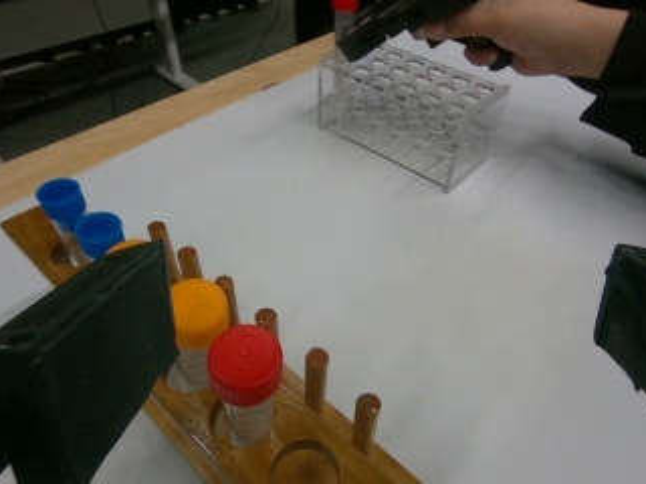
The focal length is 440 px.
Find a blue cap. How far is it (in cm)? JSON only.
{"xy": [59, 196], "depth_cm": 18.4}
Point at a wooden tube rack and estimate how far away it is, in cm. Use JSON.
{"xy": [317, 450], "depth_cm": 15.1}
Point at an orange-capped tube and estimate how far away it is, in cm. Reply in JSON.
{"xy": [198, 297], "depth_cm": 14.1}
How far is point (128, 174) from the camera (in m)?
0.386
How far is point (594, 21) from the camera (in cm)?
32.4
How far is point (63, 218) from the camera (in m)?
0.183
